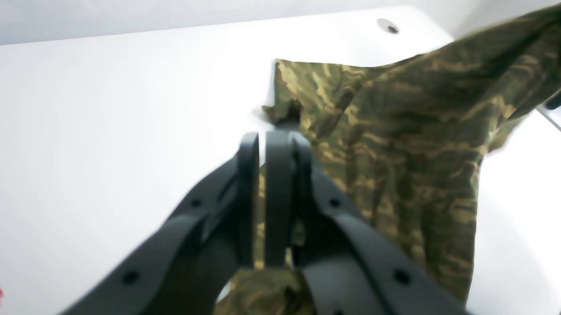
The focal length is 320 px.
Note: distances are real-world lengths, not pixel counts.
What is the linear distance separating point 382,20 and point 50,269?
2.906 ft

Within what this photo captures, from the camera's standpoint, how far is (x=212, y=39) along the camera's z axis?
0.600m

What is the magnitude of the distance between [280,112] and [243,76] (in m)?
0.100

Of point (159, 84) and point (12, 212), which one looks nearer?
point (12, 212)

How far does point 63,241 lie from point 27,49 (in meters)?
0.325

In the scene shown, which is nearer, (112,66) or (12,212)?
(12,212)

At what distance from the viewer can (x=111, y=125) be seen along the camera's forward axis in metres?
0.428

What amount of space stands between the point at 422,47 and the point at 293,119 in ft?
1.677

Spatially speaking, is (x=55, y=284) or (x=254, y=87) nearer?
(x=55, y=284)

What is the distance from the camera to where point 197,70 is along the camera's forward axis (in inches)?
21.14

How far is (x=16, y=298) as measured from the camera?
0.920 ft

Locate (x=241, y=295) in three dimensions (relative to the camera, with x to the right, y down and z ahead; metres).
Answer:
(-0.043, 0.150, 0.338)

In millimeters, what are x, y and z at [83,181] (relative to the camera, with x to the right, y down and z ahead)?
(-230, 28, 365)

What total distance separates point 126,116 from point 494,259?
607mm

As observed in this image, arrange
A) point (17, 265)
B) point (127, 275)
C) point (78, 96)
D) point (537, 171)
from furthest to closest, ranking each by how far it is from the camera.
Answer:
point (537, 171) > point (78, 96) > point (17, 265) > point (127, 275)

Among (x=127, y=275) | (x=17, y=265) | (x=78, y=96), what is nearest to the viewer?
(x=127, y=275)

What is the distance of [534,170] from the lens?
680 millimetres

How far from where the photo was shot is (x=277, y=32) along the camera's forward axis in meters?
0.685

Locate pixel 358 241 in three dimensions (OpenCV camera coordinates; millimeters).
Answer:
(18, 19, 73)

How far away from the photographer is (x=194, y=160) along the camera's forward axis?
42.5 cm

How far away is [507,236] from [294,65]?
485mm

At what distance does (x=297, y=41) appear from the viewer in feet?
2.276

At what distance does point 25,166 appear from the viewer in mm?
360
